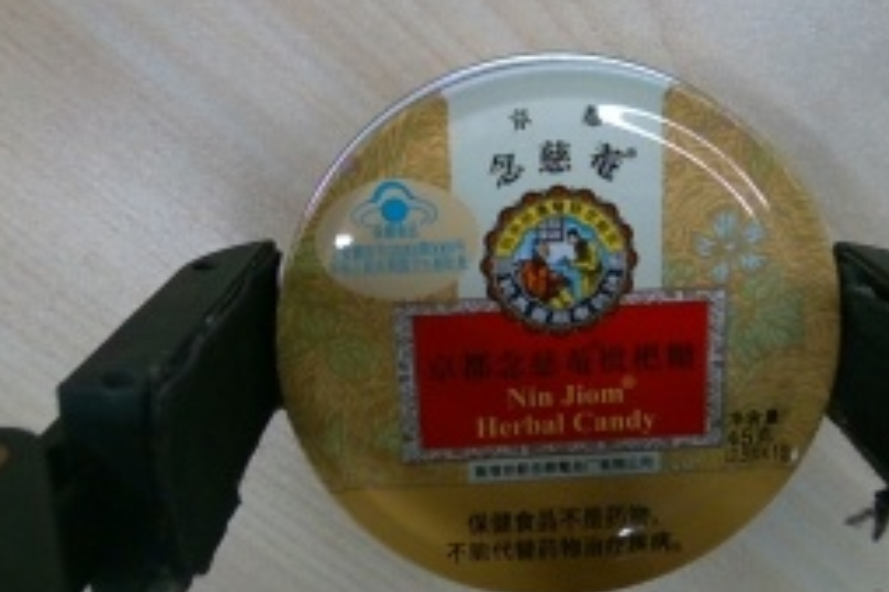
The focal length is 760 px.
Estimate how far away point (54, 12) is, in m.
0.105
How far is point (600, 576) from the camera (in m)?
0.096
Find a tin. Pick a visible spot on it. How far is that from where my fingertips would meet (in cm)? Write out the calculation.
Where the fingertips would meet: at (541, 296), depth ≈ 11.2 cm
Tin: at (554, 222), depth ≈ 7.4 cm
Forward = object depth - fingertip depth = 7.4 - 11.2 = -3.8 cm
Right of the fingertips ≈ -0.2 cm
Down from the fingertips ≈ -1.0 cm
Distance = √(forward² + right² + down²) = √((-3.8)² + (-0.2)² + (-1.0)²) = 3.9 cm
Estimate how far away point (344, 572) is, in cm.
12.7
